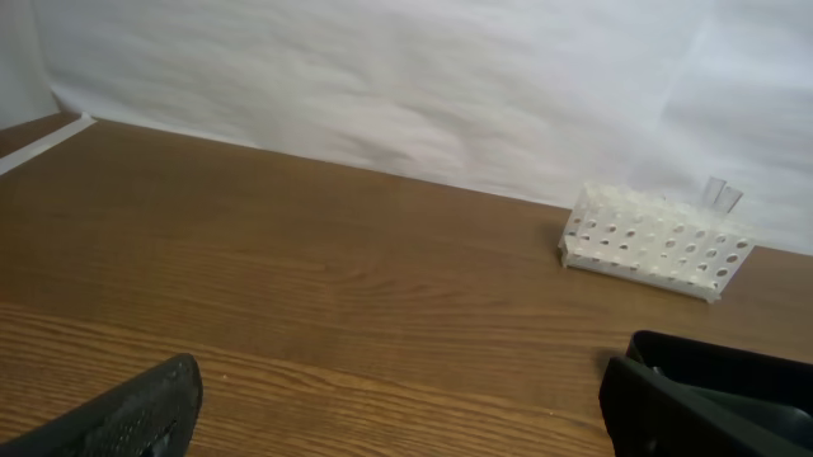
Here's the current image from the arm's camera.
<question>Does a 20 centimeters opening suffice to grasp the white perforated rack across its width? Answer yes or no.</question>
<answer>yes</answer>
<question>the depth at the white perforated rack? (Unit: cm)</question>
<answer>about 45.1 centimeters</answer>
